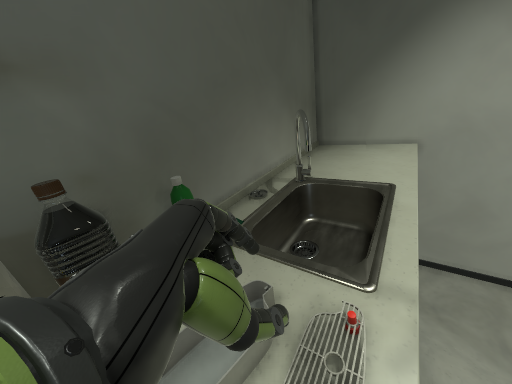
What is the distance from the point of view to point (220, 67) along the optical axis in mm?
733

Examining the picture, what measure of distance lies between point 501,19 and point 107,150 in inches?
64.25

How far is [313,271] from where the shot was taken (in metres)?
0.460

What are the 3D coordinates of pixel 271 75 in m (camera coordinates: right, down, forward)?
(0.075, -0.563, 0.995)

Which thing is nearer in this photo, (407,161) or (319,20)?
(407,161)

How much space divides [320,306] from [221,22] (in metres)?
0.901

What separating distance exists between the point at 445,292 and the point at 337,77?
153.6cm

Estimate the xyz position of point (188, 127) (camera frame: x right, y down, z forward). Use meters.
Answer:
(-0.215, -0.205, 0.654)

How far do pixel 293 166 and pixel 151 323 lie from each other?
1.181 metres

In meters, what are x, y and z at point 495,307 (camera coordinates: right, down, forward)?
(1.371, 0.661, 1.178)

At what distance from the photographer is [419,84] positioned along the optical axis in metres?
1.138

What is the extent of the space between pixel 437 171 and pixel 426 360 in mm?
1014

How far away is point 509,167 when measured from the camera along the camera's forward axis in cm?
107.3

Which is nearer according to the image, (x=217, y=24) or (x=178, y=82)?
(x=178, y=82)

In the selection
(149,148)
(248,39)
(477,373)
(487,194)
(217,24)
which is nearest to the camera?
(149,148)

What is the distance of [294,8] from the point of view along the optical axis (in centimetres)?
110.0

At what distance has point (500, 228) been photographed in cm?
119.0

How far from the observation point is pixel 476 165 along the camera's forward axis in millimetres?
1140

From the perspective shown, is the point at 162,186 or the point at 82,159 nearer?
the point at 82,159

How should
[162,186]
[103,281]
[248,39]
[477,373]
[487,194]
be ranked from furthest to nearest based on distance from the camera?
[487,194] → [477,373] → [248,39] → [162,186] → [103,281]

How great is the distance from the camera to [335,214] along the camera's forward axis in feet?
3.036

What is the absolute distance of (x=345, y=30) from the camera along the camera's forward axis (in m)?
1.224

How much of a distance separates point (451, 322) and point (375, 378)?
1.344 meters
